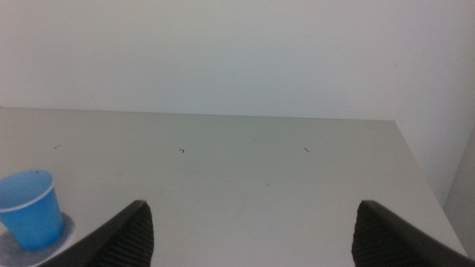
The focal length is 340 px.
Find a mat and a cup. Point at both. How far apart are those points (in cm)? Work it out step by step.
Mat: at (66, 225), depth ≈ 41.2 cm
Cup: at (30, 209), depth ≈ 35.9 cm
Difference across the image ≈ 3.4 cm
Depth difference = 41.2 − 35.9 = 5.3 cm
Total distance = √(difference across the image² + depth difference²) = √(3.4² + 5.3²) = 6.3 cm
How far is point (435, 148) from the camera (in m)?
0.669
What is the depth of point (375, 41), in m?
0.575
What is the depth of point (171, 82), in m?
0.651
